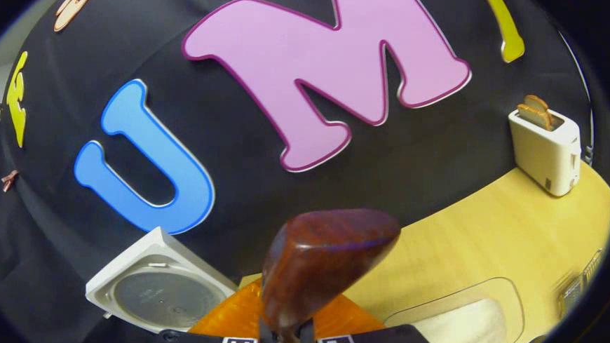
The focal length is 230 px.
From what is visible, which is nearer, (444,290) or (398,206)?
(444,290)

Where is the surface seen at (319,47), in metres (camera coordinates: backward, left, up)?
(-0.251, -0.023, 0.181)

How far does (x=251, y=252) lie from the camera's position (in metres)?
0.51

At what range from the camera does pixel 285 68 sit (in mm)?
264

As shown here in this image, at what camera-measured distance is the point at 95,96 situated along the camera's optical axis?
0.24 m

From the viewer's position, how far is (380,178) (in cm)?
40.3

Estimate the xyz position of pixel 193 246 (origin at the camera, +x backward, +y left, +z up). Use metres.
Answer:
(-0.455, 0.256, -0.199)

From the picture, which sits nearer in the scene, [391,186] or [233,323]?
[233,323]

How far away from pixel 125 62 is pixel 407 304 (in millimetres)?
693

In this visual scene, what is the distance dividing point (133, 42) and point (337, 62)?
300 mm

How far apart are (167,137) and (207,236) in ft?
0.87

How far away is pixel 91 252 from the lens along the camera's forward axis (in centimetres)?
37.4

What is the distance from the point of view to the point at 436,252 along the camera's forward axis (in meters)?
0.42

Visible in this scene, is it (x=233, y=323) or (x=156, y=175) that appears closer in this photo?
(x=233, y=323)

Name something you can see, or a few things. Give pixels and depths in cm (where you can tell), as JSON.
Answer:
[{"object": "dark reddish-brown polished wooden spoon", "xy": [322, 258], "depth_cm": 5.3}, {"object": "cream boxy toaster", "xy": [546, 144]}]

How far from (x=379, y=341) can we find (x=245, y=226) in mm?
416

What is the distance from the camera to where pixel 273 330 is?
0.07 metres

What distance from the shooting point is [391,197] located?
0.44 meters
